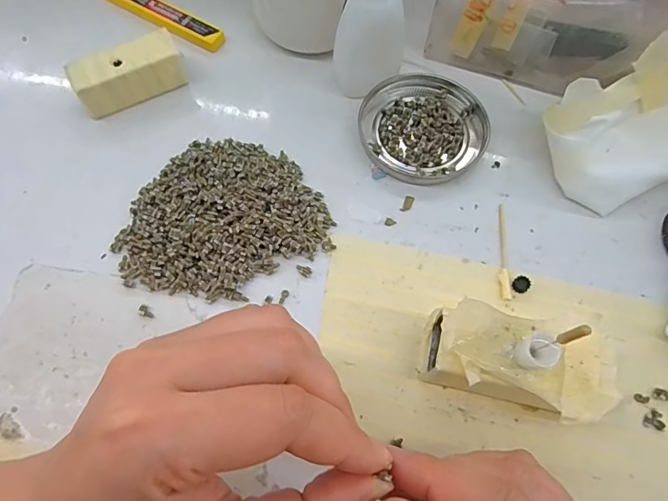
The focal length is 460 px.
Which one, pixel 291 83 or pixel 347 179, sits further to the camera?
pixel 291 83

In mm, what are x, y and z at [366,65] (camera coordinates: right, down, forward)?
(20, -115, 286)

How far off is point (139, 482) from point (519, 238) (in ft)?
0.742

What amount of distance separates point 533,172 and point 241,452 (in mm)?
242

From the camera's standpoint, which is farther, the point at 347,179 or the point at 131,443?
the point at 347,179

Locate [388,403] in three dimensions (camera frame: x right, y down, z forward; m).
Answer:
(0.027, 0.075, 0.227)

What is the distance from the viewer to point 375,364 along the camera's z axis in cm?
23.4

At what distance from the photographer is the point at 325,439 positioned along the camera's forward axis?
0.430 ft

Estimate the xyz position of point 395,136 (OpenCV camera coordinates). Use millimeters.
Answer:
(39, -72, 289)

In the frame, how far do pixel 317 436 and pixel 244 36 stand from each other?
11.14 inches

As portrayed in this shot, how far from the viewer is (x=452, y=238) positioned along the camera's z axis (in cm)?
26.5

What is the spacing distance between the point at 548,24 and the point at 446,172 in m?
0.104

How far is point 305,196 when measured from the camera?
0.268 meters

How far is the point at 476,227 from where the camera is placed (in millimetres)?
268

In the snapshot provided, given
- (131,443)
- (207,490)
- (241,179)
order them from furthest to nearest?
1. (241,179)
2. (207,490)
3. (131,443)

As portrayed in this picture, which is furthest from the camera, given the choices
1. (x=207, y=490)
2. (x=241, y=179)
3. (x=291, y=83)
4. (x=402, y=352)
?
(x=291, y=83)

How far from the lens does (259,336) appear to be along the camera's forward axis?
0.466 ft

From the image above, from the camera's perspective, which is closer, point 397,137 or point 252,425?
point 252,425

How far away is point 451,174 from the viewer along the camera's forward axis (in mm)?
281

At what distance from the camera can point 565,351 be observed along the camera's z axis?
20.6 centimetres

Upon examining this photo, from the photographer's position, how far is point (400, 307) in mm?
247

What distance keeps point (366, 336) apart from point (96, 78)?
21.6 centimetres

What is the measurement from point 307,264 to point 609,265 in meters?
0.171
